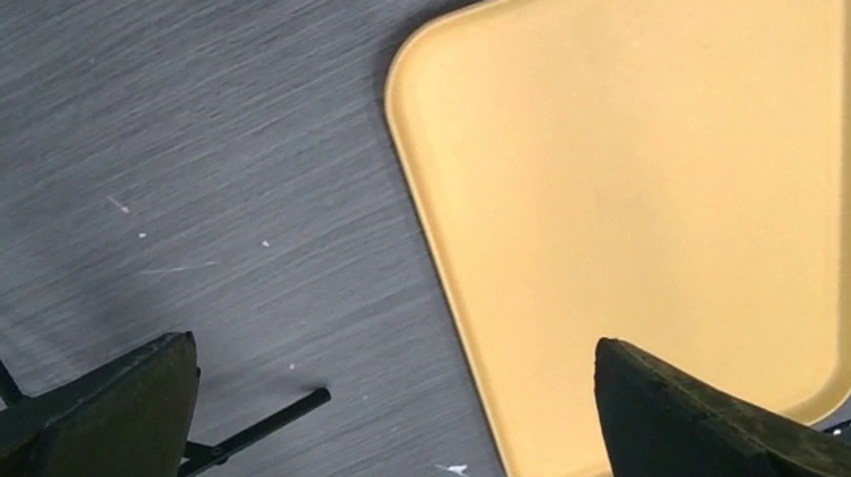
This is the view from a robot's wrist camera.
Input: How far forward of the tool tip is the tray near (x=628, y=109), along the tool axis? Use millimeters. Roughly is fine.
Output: 176 mm
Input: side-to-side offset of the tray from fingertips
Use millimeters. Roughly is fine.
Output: right: 107 mm
